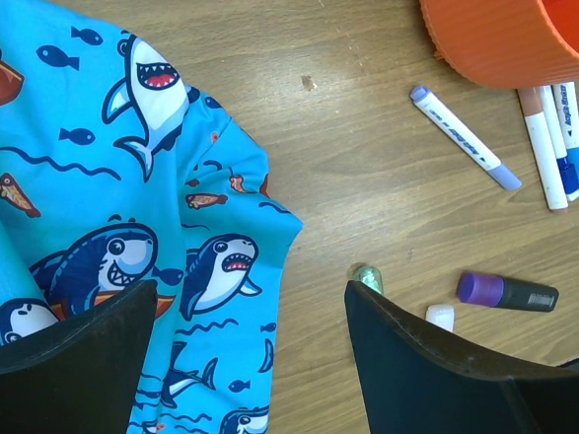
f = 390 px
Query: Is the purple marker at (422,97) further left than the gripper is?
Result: nope
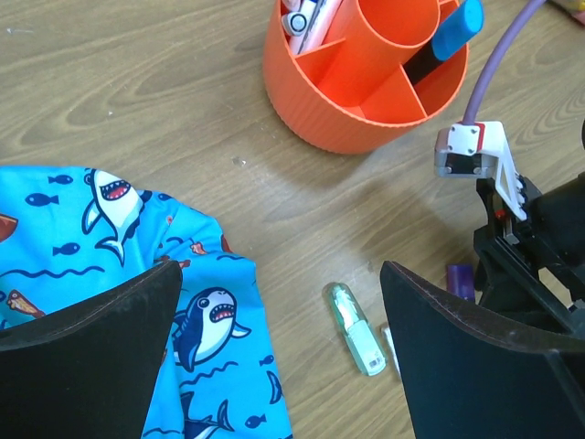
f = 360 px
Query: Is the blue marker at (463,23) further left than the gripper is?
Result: nope
